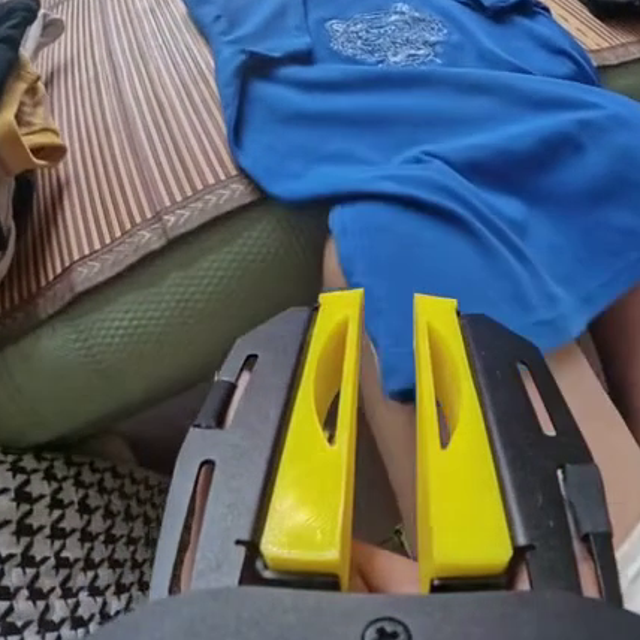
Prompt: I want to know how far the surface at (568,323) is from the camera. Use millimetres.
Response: Around 262 millimetres.

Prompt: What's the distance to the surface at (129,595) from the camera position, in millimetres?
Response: 400 millimetres from the camera.

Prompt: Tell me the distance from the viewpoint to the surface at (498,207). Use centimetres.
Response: About 30.8 centimetres from the camera.

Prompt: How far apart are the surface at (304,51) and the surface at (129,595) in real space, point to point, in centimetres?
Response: Straight line: 66.0 centimetres.

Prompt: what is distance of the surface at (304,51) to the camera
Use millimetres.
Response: The camera is 449 millimetres from the surface at (304,51).

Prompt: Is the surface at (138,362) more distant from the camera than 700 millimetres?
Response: no

